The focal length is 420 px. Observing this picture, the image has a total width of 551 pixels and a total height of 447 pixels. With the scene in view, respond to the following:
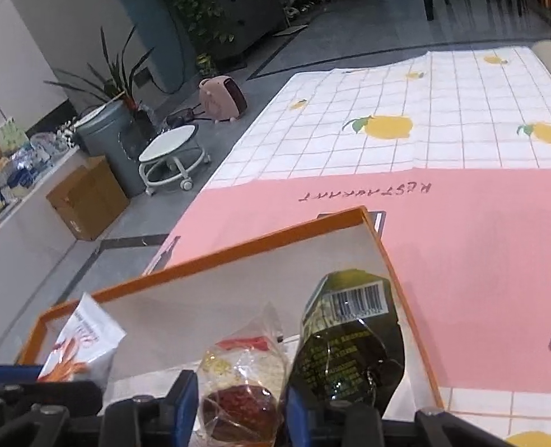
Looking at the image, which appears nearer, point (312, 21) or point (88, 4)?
point (88, 4)

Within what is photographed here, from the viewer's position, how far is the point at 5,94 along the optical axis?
160.2 centimetres

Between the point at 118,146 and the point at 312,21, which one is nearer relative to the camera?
the point at 118,146

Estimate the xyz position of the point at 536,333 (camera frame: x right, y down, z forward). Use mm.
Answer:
(211, 79, 281)

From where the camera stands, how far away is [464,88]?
2.143 ft

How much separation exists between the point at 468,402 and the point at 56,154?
1891 mm

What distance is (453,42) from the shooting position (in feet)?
7.06

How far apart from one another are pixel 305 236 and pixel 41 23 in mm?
2191

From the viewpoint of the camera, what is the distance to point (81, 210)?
61.23 inches

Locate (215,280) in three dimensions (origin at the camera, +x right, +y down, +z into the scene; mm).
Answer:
(-46, 43, 315)

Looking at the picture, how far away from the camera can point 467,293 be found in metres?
0.34

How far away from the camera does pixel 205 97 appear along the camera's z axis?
6.754ft

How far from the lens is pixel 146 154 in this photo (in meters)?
1.62

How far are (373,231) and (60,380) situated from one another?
0.20 meters

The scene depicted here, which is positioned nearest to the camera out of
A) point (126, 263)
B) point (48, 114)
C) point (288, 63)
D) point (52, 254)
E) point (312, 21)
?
point (126, 263)

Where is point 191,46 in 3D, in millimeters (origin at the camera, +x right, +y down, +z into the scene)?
(-590, -1332, 2891)

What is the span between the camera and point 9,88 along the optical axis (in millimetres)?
1623

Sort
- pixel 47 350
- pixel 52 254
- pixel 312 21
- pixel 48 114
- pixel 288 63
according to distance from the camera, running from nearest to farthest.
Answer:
pixel 47 350 → pixel 52 254 → pixel 48 114 → pixel 288 63 → pixel 312 21

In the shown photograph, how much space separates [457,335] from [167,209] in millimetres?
1385

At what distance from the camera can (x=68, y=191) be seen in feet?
4.97

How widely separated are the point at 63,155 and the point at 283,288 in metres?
1.72

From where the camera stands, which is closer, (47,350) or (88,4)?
(47,350)

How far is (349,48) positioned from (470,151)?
7.673 ft
